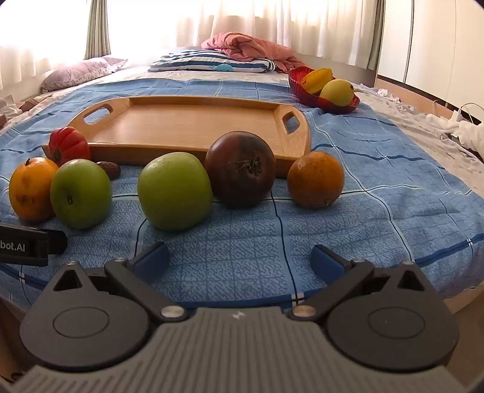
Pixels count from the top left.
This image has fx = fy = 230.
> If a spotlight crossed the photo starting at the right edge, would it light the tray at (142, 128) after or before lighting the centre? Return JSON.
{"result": "after"}
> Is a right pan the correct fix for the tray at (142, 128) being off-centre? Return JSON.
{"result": "no"}
